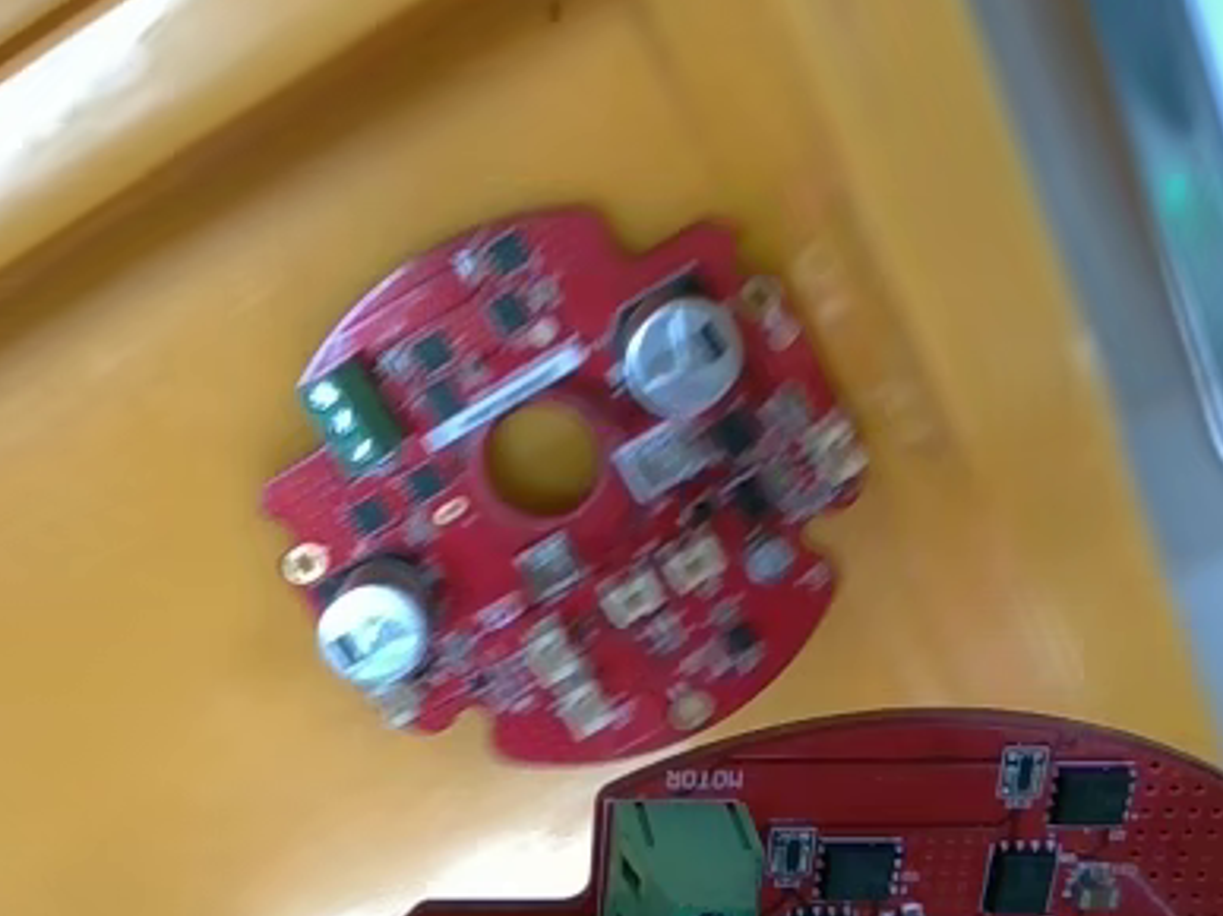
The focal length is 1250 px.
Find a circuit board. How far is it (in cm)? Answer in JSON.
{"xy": [687, 560], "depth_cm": 19.9}
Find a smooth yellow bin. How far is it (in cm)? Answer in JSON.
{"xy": [61, 813], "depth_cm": 23.1}
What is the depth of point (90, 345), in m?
0.195
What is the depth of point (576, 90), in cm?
18.4
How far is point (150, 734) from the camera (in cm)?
22.5
